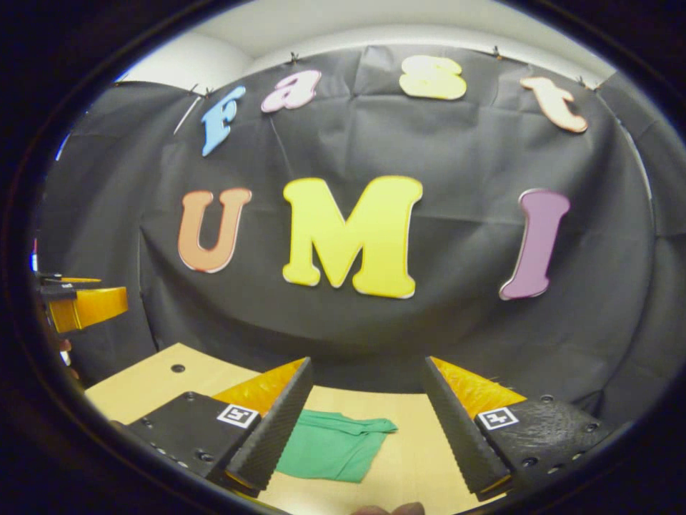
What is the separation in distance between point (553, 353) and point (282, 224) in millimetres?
878

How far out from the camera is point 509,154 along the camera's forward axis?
16.59 inches

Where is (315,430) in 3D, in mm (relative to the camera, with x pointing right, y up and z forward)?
(-79, -440, 375)

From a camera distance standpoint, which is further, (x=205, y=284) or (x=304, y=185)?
(x=205, y=284)

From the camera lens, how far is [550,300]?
1.294 feet

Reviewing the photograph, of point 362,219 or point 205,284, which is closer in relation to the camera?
point 362,219

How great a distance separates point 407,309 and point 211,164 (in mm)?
838

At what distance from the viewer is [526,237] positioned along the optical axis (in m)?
0.40

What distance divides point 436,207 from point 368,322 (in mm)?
347

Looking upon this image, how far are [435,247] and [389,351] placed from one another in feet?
1.06

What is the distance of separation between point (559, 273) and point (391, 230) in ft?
1.51

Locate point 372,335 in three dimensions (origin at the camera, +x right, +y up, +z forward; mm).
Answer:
(71, -220, 540)

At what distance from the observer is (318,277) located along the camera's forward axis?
564 mm

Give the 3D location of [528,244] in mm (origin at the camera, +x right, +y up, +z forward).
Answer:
(425, 37, 402)

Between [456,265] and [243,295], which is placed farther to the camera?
[243,295]

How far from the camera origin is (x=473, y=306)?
18.29 inches

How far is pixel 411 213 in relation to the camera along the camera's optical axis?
18.97 inches

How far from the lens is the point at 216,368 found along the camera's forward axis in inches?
22.39

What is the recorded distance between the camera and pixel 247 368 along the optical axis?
66.6 cm

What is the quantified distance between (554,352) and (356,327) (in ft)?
1.95

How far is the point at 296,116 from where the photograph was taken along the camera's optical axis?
22.79 inches
